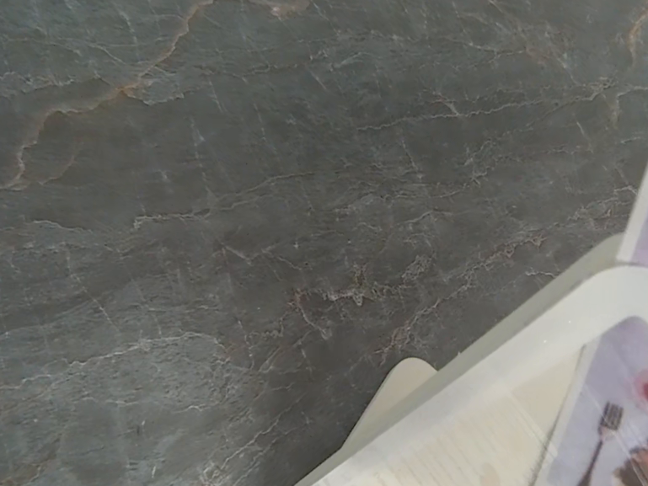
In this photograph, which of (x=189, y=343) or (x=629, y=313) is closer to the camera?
(x=629, y=313)

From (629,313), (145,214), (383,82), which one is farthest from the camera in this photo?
(383,82)

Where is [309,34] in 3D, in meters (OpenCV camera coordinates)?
(-0.003, -0.113, 0.355)

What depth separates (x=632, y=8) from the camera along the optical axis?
0.44 m

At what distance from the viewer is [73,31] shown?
320 mm

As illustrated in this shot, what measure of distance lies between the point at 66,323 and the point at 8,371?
27 millimetres

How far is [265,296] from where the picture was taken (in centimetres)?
29.2

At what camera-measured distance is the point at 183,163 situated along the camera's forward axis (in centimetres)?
30.8

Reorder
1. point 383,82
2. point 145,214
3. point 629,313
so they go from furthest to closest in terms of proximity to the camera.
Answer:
point 383,82, point 145,214, point 629,313

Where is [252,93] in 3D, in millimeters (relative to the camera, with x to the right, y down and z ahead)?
(-34, -74, 332)

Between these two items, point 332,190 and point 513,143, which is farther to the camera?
point 513,143

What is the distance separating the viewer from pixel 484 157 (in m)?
0.35

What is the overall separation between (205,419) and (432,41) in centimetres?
25.9

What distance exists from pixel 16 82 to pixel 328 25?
0.536ft

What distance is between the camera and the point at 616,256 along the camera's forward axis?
10.5cm

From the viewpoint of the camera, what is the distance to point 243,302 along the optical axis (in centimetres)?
28.9

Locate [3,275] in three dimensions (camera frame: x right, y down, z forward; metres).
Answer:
(-0.131, 0.015, 0.272)

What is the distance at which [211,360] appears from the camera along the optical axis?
0.904 ft

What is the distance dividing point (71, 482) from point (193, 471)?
0.05m

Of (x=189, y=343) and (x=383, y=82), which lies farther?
(x=383, y=82)

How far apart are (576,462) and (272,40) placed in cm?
28.2

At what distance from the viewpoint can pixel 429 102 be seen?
1.182 ft

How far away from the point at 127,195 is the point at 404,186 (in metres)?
0.14
